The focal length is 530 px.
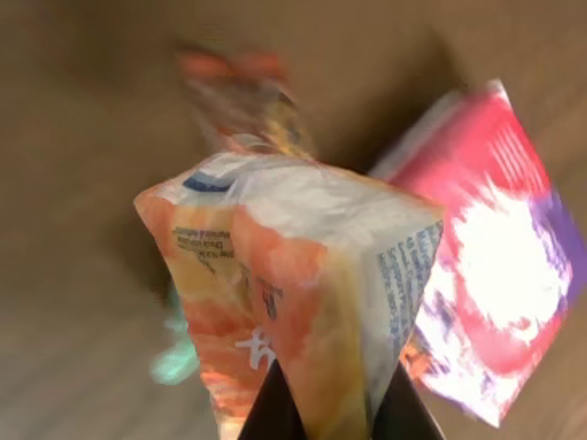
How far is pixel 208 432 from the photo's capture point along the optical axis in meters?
0.246

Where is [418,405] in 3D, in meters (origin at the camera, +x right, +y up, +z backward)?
(0.018, -0.026, -0.072)

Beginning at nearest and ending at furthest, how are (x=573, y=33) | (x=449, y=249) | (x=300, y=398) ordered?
(x=300, y=398) → (x=449, y=249) → (x=573, y=33)

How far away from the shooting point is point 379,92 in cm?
28.3

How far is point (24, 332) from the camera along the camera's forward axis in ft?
0.689

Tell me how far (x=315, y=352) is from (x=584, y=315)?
37.1cm

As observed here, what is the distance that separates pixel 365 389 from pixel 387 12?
0.837ft

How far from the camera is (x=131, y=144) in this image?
22.5 centimetres

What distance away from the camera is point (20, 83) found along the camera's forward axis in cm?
20.6

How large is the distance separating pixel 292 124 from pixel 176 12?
0.072 m

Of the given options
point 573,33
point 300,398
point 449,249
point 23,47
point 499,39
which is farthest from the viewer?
point 573,33

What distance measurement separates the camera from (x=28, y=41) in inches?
8.13

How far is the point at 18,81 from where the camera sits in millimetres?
206

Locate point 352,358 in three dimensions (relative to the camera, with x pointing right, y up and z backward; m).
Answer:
(0.008, -0.020, -0.074)

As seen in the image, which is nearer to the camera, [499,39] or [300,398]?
[300,398]

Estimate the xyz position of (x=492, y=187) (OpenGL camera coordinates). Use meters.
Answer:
(0.096, 0.015, -0.245)

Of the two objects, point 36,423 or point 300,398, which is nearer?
point 300,398

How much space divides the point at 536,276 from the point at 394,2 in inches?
6.57

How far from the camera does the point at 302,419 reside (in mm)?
75

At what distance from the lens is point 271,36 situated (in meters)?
0.253

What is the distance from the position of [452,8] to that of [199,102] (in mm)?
170

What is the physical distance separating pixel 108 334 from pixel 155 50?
12.3cm

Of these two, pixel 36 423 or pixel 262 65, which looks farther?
pixel 262 65
